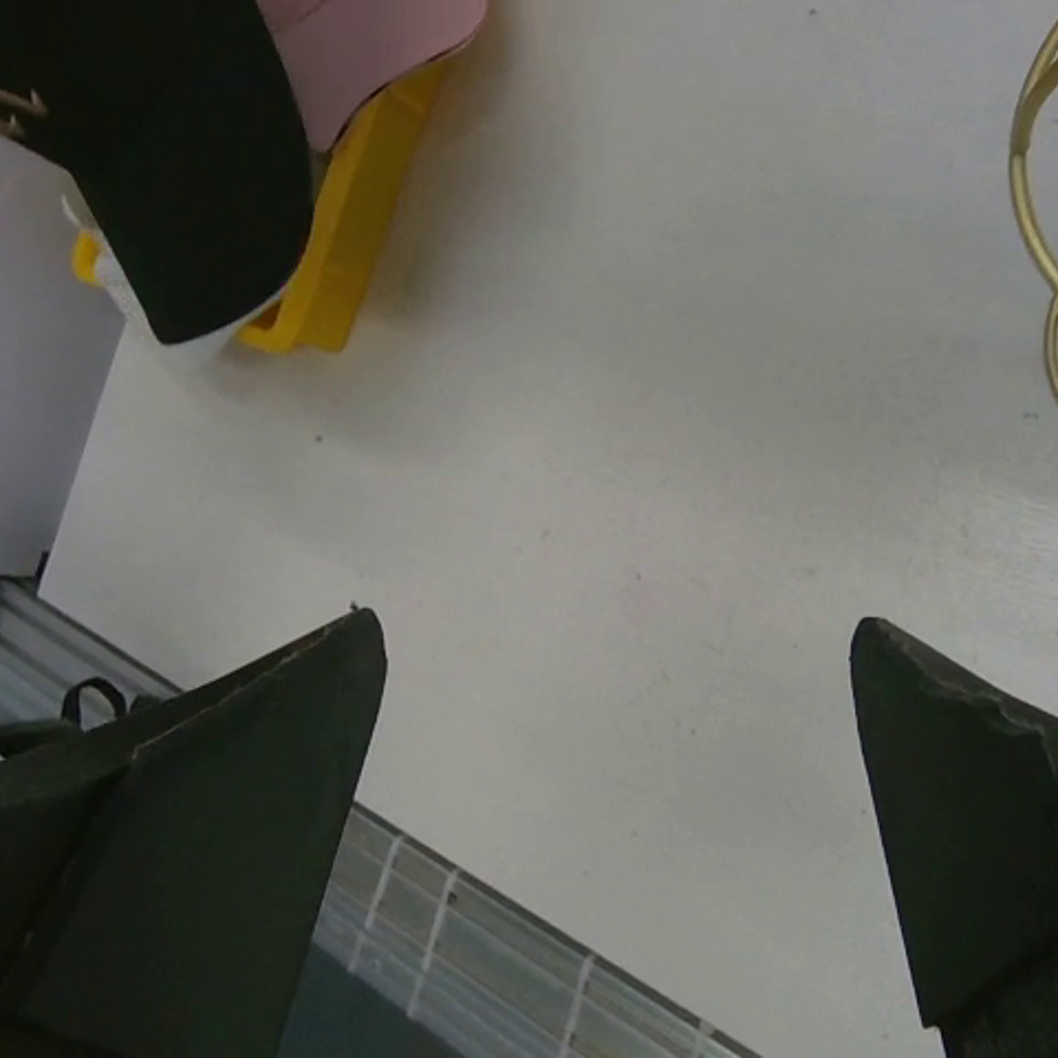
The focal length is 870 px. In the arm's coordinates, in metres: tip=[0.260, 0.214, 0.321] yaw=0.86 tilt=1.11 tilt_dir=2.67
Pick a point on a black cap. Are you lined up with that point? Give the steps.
Black cap: pixel (157, 100)
Going straight down, the gripper lands at: (905, 673)
Offset right in the image ~ -0.221 m
Offset up in the image ~ 0.205 m
Image right, in the arm's axes = (cos(yaw), sin(yaw)) = (cos(0.86), sin(0.86)) = (0.652, 0.758)
Image up, in the arm's axes = (-sin(yaw), cos(yaw)) = (-0.758, 0.652)
Move = offset right * image right + offset up * image up = -0.221 * (0.652, 0.758) + 0.205 * (-0.758, 0.652) = (-0.299, -0.034) m
New position = tip + move = (0.260, 0.214) + (-0.299, -0.034) = (-0.039, 0.180) m
Distance to move = sqrt((-0.299)**2 + (-0.034)**2) = 0.301 m
Lined up (within 0.02 m)? 0.301 >= 0.02, so no
